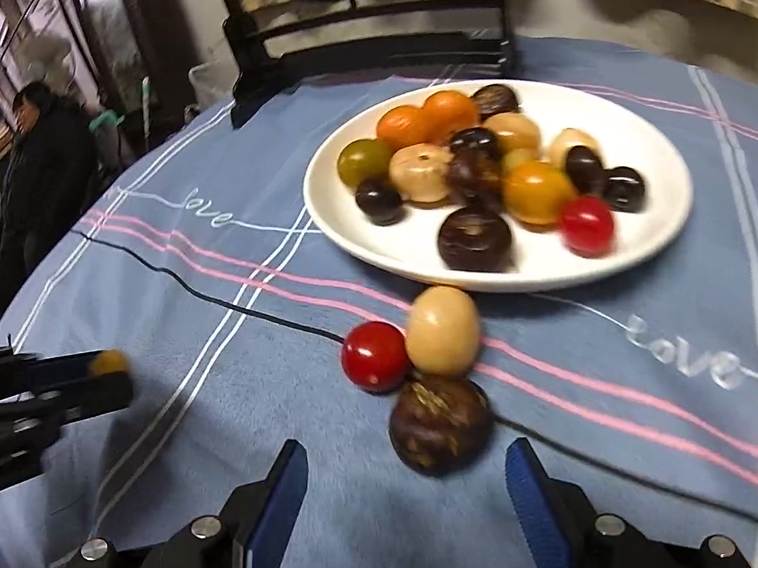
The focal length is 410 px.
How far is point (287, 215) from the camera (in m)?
0.286
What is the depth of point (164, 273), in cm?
27.2
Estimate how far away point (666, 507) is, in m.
0.130
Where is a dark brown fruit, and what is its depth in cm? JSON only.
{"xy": [441, 420], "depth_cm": 15.4}
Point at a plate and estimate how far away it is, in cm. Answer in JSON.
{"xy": [405, 248], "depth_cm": 23.1}
